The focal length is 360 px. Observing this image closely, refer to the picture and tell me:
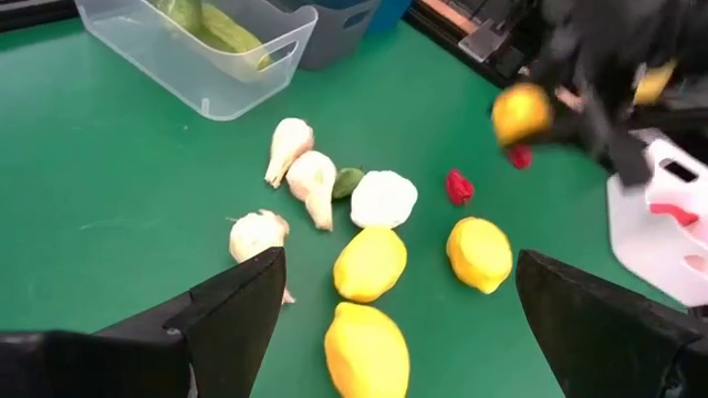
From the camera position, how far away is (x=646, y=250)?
416 mm

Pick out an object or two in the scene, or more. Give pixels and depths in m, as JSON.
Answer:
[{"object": "small red pepper", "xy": [458, 185], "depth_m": 0.387}]

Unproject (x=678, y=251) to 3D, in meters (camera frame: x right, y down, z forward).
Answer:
(0.357, 0.054, 0.394)

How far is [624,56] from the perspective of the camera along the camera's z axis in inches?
9.20

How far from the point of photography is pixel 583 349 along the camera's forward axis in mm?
73

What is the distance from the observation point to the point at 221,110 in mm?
324

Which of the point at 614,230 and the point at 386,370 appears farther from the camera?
the point at 614,230

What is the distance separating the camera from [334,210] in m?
0.326

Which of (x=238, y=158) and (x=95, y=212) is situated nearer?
(x=95, y=212)

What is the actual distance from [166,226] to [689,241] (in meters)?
0.512

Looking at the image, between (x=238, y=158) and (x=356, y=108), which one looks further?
(x=356, y=108)

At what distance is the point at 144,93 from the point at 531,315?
13.92 inches

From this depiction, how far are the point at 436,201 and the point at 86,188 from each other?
1.009 feet

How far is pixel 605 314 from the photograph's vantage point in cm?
6.7

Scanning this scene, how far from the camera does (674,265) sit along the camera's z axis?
406mm

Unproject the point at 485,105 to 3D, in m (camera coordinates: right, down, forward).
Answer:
(0.193, -0.147, 0.540)

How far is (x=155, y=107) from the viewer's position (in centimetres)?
31.6

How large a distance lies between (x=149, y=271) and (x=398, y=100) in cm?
34.6
